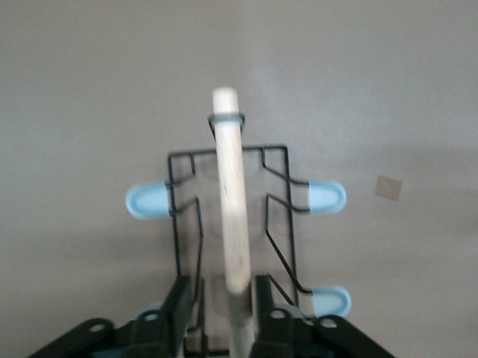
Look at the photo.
**Question:** Please state the horizontal and vertical adjustment that aligns the gripper's axis with the round light wooden rod @ x=228, y=143. Round it.
**Answer:** Shift 0 centimetres to the right and 8 centimetres up.

